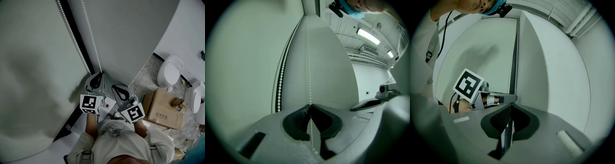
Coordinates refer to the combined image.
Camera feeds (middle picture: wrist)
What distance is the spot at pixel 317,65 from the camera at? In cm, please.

13.4 cm

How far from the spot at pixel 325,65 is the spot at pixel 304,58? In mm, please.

67 mm

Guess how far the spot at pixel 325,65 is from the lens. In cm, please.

12.5 cm

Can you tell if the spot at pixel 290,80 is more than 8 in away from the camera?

no

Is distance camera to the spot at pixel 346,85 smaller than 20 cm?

yes

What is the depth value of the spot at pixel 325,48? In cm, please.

14.5 cm

